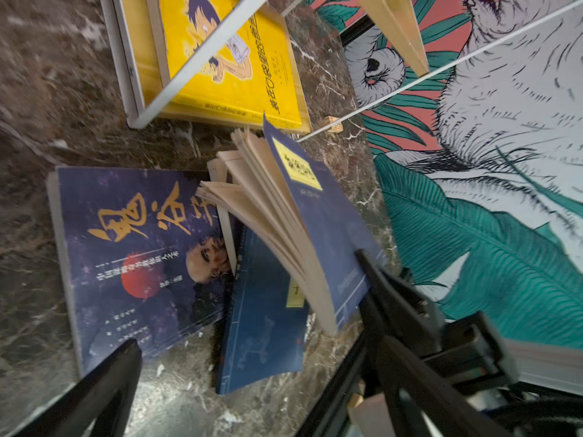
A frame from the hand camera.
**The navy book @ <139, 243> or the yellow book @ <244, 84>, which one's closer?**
The navy book is closest.

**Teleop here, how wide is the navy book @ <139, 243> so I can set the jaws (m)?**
About 0.140 m across.

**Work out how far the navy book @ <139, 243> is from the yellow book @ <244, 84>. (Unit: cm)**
About 20.5 cm.

